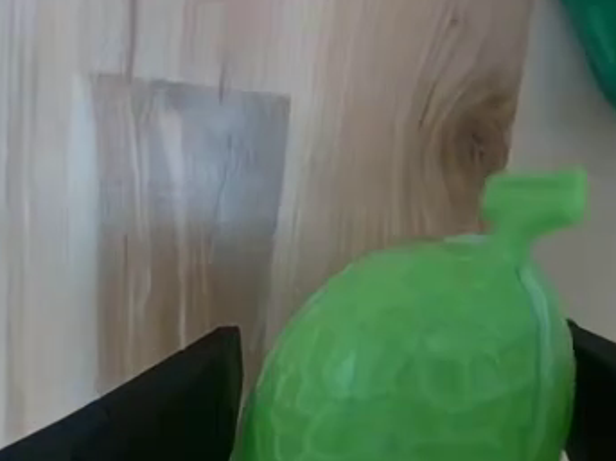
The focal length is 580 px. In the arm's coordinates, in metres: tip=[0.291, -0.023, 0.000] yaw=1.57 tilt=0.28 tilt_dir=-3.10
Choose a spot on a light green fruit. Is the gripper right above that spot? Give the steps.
Light green fruit: at (410, 409)
Where the gripper would land: (388, 349)
Gap right in the picture ≈ 0.001 m
Gap up in the picture ≈ -0.001 m
Picture right, in the arm's axes = (cos(yaw), sin(yaw)) = (cos(1.57), sin(1.57)) = (0.001, 1.000)
Picture up, in the arm's axes = (-sin(yaw), cos(yaw)) = (-1.000, 0.001)
Move = gap right × picture right + gap up × picture up = 0.001 × (0.001, 1.000) + (-0.001) × (-1.000, 0.001) = (0.001, 0.001) m
Goal = tip + move = (0.291, -0.023) + (0.001, 0.001) = (0.292, -0.022) m
Length of the move = √(0.001² + 0.001²) = 0.001 m
Lined up (within 0.02 m)? 0.001 < 0.02, so yes
